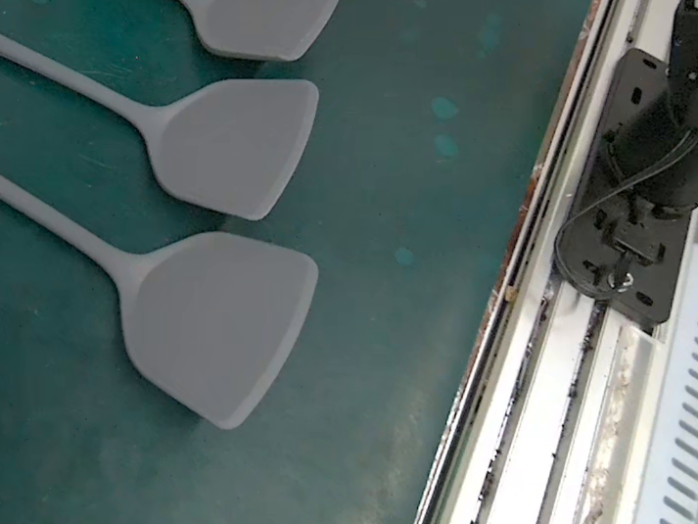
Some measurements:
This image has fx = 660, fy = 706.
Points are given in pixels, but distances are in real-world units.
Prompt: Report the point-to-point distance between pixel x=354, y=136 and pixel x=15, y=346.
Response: 23.9 centimeters.

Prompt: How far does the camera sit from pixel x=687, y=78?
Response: 38.6 centimeters.

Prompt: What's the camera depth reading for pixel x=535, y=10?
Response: 53.0 centimeters.

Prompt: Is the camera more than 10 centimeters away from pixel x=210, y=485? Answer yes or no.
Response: Yes.

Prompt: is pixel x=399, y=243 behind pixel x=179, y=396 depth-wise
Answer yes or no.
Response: Yes.

